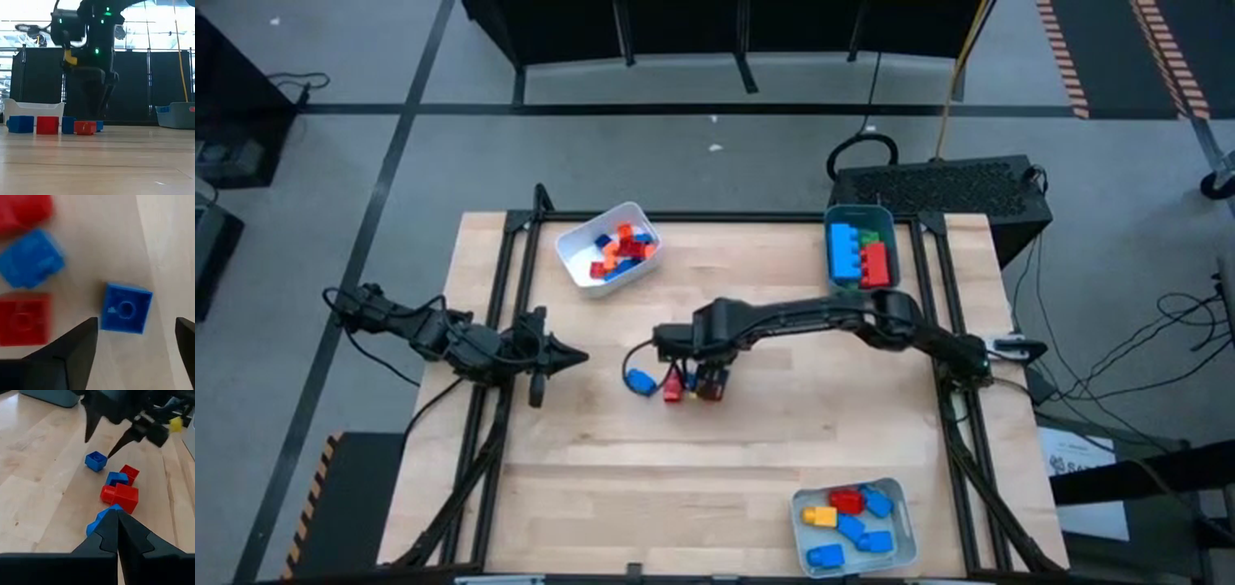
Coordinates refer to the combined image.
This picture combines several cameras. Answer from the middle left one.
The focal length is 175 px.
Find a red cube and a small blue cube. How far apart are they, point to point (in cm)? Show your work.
Red cube: pixel (21, 319), depth ≈ 11.6 cm
Small blue cube: pixel (126, 307), depth ≈ 13.2 cm
Offset across the image ≈ 7.2 cm
Depth offset = 13.2 - 11.6 = 1.6 cm
Total distance = sqrt(offset across the image^2 + depth offset^2) = sqrt(7.2^2 + 1.6^2) = 7.4 cm
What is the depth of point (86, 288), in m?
0.141
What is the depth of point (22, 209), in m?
0.098
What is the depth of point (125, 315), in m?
0.132
